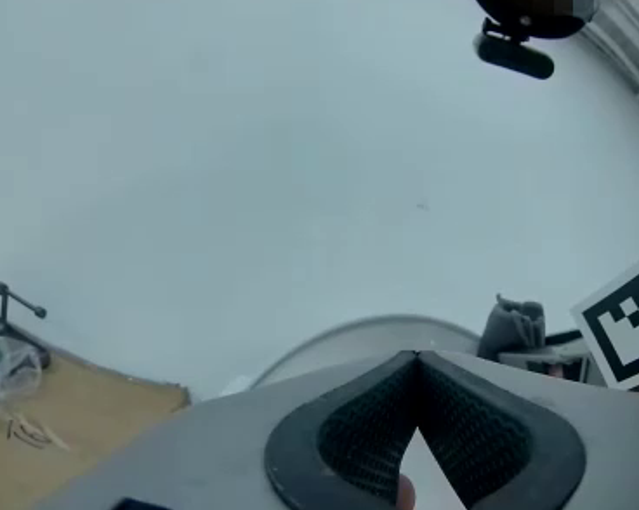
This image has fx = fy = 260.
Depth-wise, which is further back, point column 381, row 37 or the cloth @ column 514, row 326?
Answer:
point column 381, row 37
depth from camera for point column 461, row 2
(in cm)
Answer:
69.8
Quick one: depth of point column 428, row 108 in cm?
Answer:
56.4
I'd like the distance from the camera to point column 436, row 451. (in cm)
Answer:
9.0
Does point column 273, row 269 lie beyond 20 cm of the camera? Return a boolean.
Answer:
true
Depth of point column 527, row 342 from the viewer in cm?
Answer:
20.0
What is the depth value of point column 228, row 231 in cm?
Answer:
47.4
